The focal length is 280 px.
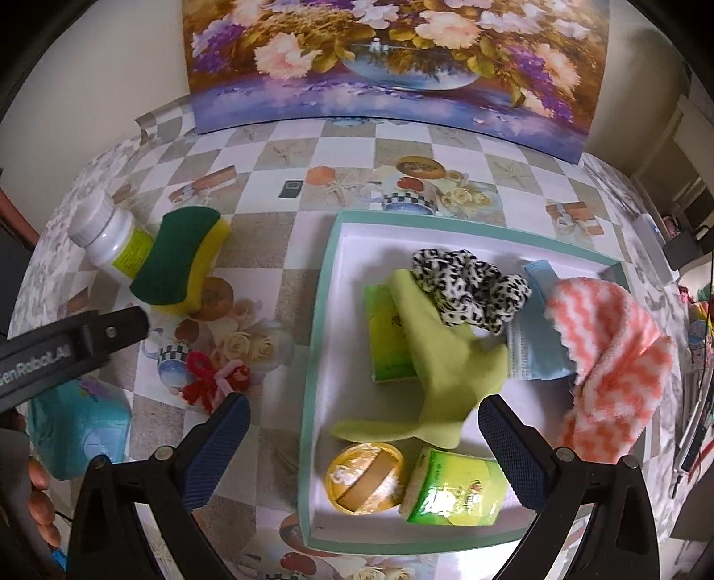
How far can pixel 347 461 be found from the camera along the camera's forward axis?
142mm

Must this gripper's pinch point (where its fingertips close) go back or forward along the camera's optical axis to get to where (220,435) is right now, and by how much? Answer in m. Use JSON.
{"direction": "back", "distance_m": 0.051}

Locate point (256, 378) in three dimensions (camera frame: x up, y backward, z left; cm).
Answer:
(-4.6, -18.3, 7.5)

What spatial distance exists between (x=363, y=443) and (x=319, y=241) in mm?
159

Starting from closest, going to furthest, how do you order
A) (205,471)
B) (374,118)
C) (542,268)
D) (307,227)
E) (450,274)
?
(205,471)
(450,274)
(542,268)
(307,227)
(374,118)

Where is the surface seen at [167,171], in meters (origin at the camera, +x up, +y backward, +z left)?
(0.198, -0.272, 0.271)

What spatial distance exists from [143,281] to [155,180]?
0.207m

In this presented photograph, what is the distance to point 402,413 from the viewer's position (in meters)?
0.172

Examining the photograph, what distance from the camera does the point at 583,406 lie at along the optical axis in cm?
13.4

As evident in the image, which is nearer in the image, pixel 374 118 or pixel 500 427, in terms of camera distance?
pixel 500 427

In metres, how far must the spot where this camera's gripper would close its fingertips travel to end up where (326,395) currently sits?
0.056

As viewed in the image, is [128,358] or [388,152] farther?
[388,152]

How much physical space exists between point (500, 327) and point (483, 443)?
8.2 cm

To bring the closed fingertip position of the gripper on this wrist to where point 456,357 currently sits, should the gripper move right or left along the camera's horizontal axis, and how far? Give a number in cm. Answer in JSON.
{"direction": "right", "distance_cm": 5.5}

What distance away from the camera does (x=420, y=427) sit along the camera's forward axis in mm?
133

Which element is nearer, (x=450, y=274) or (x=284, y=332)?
(x=450, y=274)

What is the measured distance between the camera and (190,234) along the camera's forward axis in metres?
0.195

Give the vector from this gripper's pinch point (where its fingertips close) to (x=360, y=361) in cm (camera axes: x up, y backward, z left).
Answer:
(0.5, -5.5, 0.2)

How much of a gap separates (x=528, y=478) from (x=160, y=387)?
9.72 inches

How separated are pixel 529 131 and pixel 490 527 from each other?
17.81 inches

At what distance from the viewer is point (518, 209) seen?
0.779 feet

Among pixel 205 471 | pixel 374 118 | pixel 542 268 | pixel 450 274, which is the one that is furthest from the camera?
pixel 374 118

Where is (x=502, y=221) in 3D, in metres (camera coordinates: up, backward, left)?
(0.090, -0.231, -0.137)

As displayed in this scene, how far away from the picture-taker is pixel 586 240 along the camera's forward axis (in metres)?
0.230

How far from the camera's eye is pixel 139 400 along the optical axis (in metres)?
0.172

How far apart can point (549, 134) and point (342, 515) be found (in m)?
0.494

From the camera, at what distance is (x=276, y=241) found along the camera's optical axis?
222 mm
